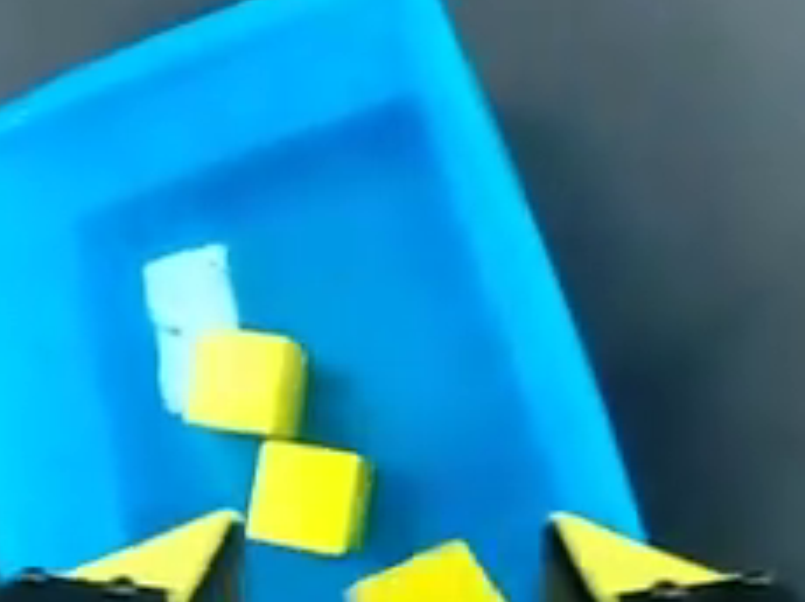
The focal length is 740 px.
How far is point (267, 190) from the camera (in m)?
0.28
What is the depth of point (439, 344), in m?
0.25
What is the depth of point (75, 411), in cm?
23.9
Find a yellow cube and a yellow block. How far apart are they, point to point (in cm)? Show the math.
Yellow cube: pixel (306, 495), depth ≈ 20.6 cm
Yellow block: pixel (243, 386), depth ≈ 22.0 cm
Difference in the image plane ≈ 3.6 cm
Depth difference = 22.0 − 20.6 = 1.4 cm
Straight-line distance = √(difference in the image plane² + depth difference²) = √(3.6² + 1.4²) = 3.9 cm
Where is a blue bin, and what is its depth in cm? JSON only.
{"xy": [299, 141], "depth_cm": 28.0}
